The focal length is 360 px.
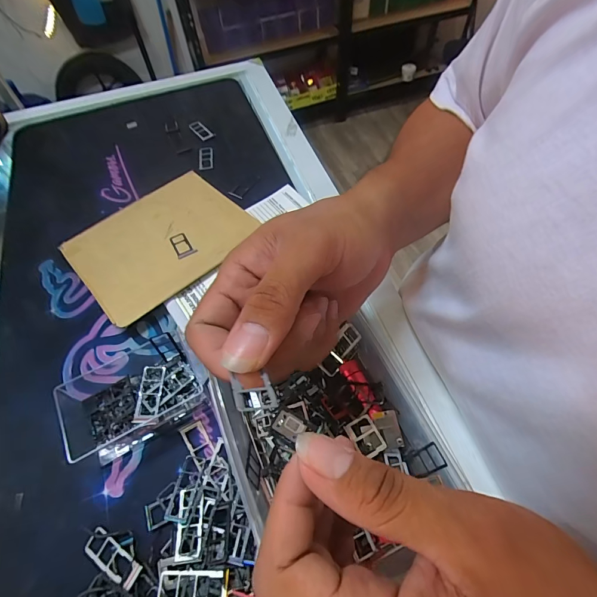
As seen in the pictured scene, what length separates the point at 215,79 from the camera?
556 millimetres

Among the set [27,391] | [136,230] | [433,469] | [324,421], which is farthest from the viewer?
[136,230]

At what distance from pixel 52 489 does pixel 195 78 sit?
56.3cm

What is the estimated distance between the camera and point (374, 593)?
0.376 feet

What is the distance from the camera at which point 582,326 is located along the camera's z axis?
147 millimetres

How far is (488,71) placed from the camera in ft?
0.85

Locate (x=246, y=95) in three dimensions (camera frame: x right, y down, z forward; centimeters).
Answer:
(-7.8, -30.9, 54.4)

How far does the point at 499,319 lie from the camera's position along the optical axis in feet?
0.60

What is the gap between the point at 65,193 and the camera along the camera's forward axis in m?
0.42

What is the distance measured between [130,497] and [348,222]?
0.23 m

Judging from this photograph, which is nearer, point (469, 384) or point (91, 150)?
point (469, 384)

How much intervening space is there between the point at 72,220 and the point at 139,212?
7.6 cm

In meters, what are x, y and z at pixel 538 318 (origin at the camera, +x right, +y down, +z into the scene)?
(0.110, 0.009, 0.164)

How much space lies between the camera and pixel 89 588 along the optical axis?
20.9 cm

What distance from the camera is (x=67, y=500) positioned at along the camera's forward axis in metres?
0.24

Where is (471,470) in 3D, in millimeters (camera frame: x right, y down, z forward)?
(114, 113, 236)

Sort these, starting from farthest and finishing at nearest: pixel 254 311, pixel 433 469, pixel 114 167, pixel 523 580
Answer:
1. pixel 114 167
2. pixel 433 469
3. pixel 254 311
4. pixel 523 580

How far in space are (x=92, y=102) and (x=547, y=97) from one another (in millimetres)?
605

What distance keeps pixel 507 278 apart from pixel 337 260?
8.3 centimetres

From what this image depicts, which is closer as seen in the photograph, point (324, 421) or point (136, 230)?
point (324, 421)

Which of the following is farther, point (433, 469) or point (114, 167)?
point (114, 167)

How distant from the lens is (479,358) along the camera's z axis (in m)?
0.21

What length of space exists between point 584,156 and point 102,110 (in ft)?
1.99
